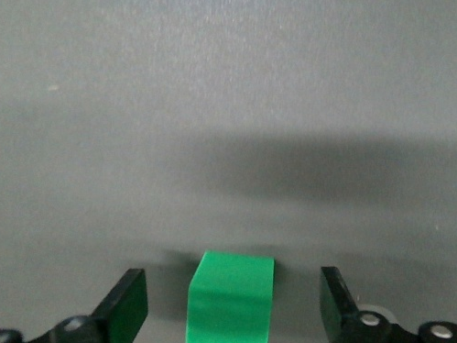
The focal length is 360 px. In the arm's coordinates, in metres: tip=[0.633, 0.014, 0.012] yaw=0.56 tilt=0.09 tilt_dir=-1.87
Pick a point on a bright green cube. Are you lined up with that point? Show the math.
Bright green cube: pixel (230, 290)
Spot straight below the gripper: (234, 296)
Gap right in the picture: about 0.001 m
Gap up in the picture: about 0.013 m
Picture right, in the arm's axes = (cos(yaw), sin(yaw)) = (cos(0.56), sin(0.56)) = (0.847, 0.531)
Picture up, in the arm's axes = (-sin(yaw), cos(yaw)) = (-0.531, 0.847)
Move = gap right * picture right + gap up * picture up = 0.001 * (0.847, 0.531) + 0.013 * (-0.531, 0.847) = (-0.006, 0.012) m
New position = tip + move = (0.633, 0.014) + (-0.006, 0.012) = (0.627, 0.026) m
Length of the move = sqrt((-0.006)^2 + 0.012^2) = 0.013 m
Lined up (within 0.02 m)? 0.013 < 0.02, so yes
